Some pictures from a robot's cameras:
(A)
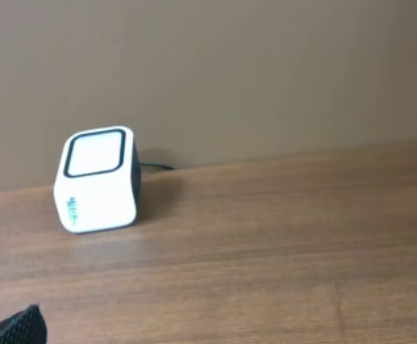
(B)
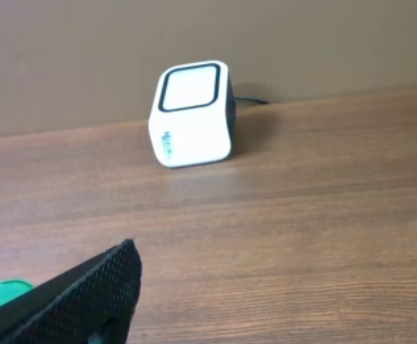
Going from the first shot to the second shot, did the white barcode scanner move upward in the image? yes
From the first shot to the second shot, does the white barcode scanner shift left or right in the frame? right
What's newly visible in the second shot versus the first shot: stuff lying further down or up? down
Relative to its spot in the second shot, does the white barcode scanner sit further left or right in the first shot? left
